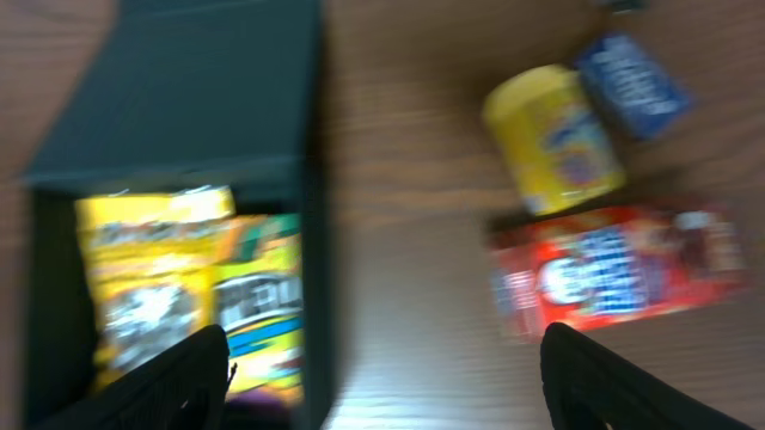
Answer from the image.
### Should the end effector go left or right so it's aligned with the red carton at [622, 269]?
right

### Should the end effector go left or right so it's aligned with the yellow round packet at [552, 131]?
right

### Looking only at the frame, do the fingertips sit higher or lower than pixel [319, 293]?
lower

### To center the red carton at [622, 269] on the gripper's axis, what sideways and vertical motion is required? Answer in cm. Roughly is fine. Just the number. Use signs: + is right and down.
[16, 6]

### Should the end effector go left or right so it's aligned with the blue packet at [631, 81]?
right

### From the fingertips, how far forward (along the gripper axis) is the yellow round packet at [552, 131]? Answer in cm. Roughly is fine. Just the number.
18

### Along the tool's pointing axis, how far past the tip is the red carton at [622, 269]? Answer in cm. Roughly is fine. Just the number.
14

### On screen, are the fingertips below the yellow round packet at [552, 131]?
yes

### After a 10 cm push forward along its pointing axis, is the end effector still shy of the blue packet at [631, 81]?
yes

